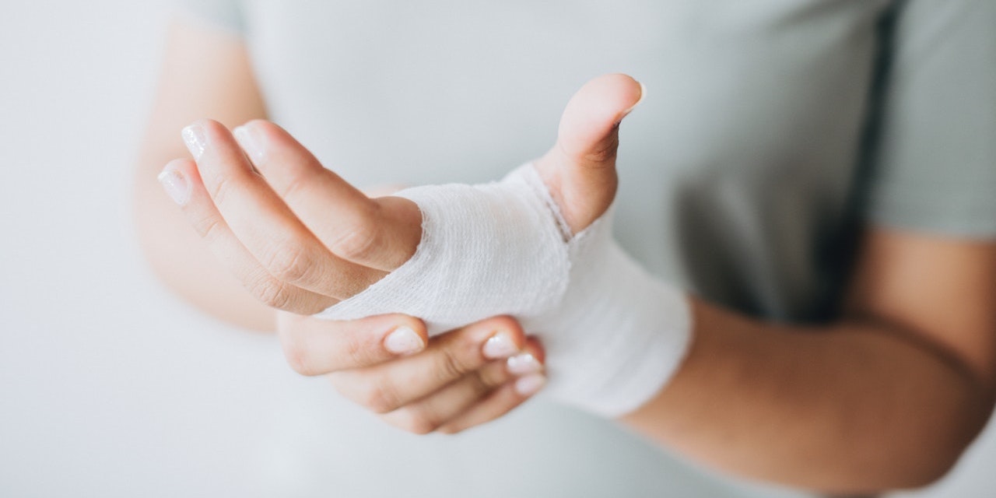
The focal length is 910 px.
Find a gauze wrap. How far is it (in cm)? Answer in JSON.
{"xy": [537, 290], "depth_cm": 32.0}
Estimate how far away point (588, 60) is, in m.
0.377
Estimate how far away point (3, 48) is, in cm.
46.5
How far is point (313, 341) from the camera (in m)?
0.329
